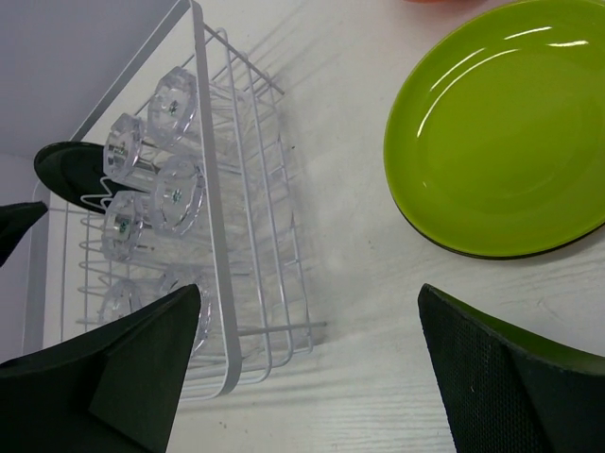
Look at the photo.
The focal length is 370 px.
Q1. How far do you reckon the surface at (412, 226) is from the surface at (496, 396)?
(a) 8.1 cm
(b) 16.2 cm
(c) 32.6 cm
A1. b

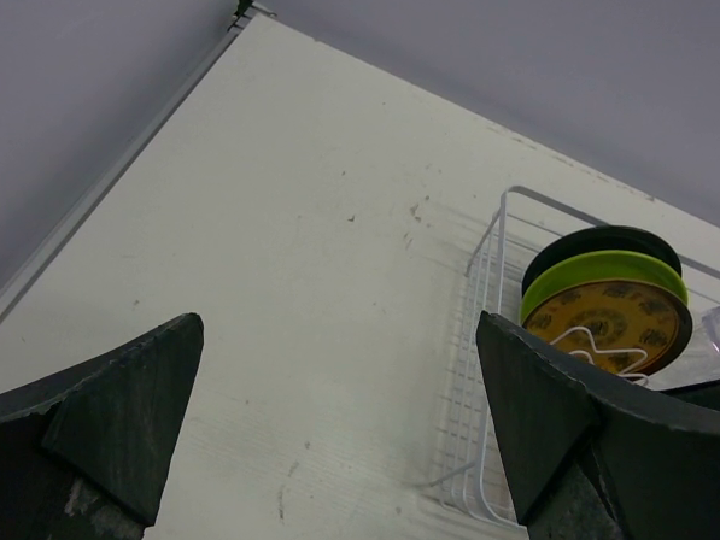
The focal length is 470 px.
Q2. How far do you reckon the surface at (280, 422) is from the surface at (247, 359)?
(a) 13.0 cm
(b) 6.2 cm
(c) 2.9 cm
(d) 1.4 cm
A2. b

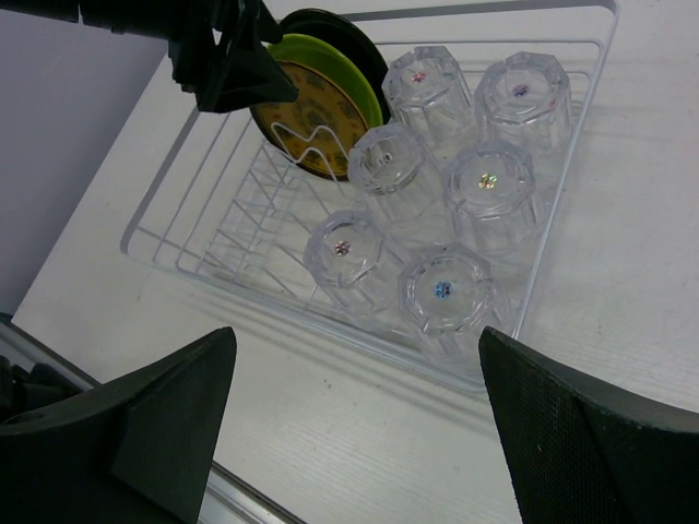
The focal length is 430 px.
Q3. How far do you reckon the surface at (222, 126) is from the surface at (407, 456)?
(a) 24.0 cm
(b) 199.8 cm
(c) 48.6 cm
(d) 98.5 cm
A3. c

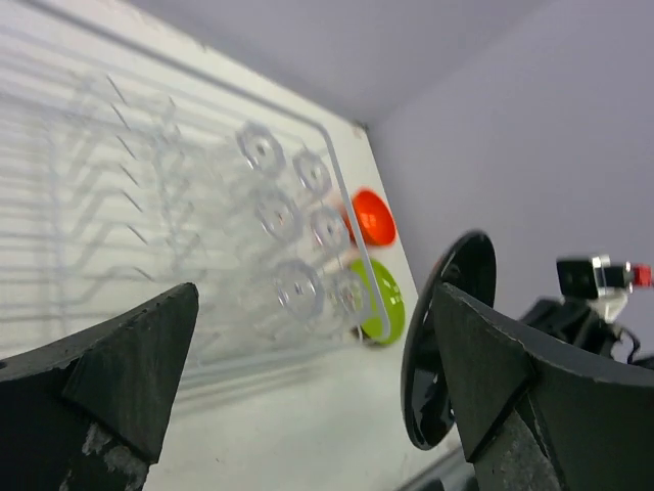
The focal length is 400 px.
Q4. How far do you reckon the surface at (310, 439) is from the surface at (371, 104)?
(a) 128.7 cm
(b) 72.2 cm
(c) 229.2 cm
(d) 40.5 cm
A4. b

